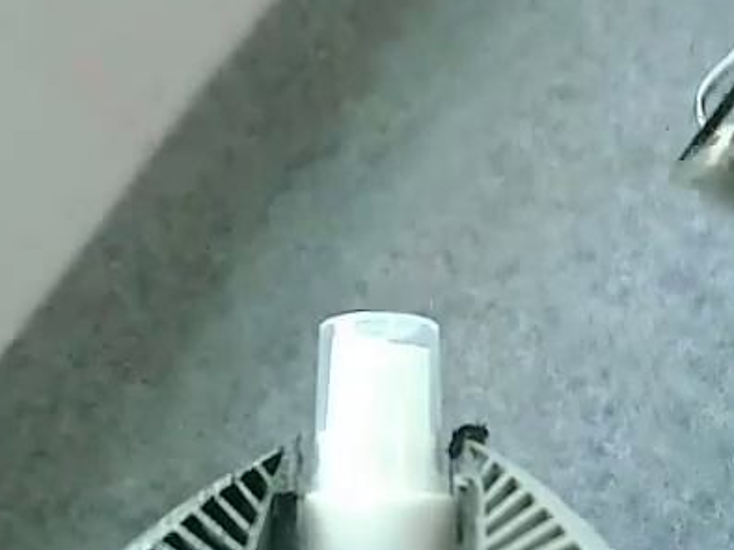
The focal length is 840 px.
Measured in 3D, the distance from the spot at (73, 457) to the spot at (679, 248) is 28.5 cm.
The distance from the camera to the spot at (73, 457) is 38.6 cm.
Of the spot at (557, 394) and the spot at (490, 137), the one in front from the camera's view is the spot at (557, 394).
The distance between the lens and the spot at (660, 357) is 32.9 cm.
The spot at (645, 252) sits 35.8 cm from the camera.
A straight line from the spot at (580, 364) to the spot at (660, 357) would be 3.0 cm long.
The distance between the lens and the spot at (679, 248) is 35.4 cm.
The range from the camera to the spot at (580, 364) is 33.7 cm.
